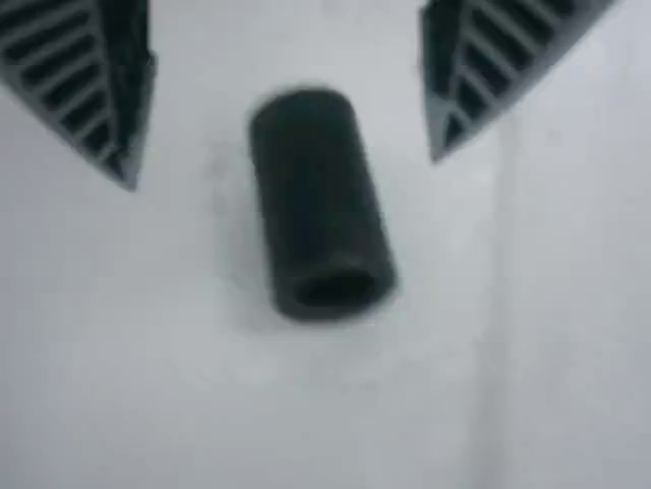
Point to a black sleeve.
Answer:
(320,205)

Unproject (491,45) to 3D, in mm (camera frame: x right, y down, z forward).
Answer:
(22, -29, 67)

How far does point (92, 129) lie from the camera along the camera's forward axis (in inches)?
3.35

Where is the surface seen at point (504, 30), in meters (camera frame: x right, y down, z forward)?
(0.024, -0.031, 0.066)

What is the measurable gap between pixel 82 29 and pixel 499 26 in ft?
0.20

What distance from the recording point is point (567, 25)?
6.1 centimetres

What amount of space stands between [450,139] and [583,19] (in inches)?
1.22

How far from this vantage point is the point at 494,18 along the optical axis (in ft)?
0.21

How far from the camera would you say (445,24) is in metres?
0.08

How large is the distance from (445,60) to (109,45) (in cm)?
5.5

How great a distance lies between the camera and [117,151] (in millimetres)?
91

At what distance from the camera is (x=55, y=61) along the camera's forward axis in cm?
7.3

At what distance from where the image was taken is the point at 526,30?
6.3cm

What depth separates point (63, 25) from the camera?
6.8 centimetres
